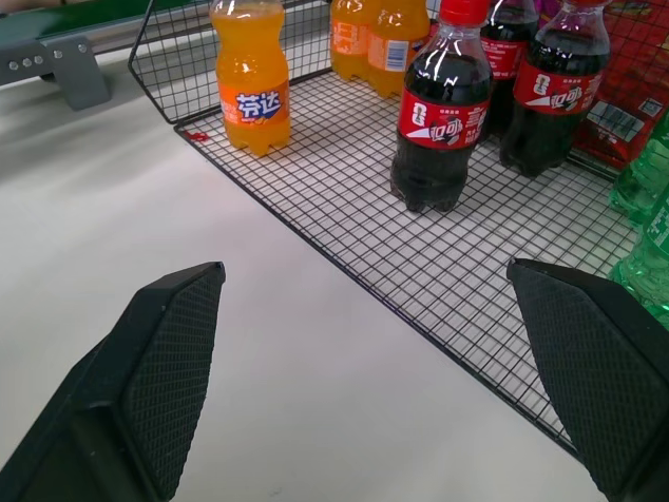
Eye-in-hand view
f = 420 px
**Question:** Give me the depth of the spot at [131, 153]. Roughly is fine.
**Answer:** 0.39 m

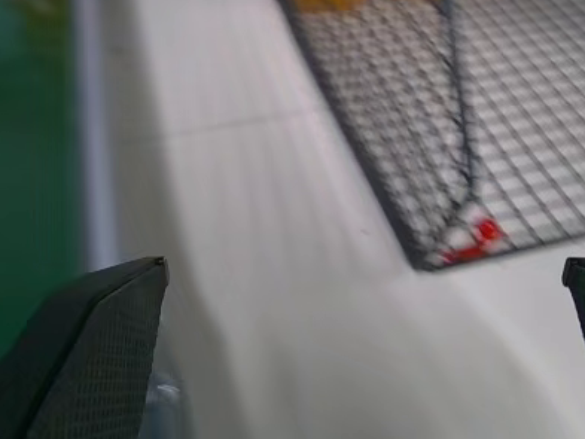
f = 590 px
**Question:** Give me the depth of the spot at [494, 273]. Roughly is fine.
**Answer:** 0.24 m

